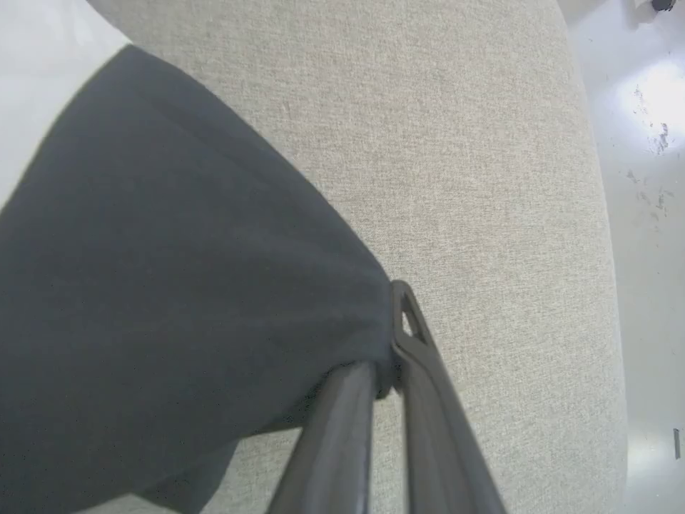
Operator: Depth of the point at (484, 230) from the viewer? (Unit: inches) No need to be exact.
Robot: 8
Operator: Need depth of the point at (282, 106) from the camera. (Unit: inches) No need to be exact.
Robot: 6
Operator: what depth is the point at (472, 232) at
(Unit: inches) No need to be exact.
Robot: 8
Operator: How far back from the lens is the point at (230, 230)? (Unit: inches) No need to be exact.
Robot: 5
Operator: The point at (490, 310) or the point at (190, 213), farther from camera?
Robot: point at (490, 310)
Operator: Find the distance between the point at (151, 143) and the camera. (Unit: inches) No need to be exact.
Robot: 5
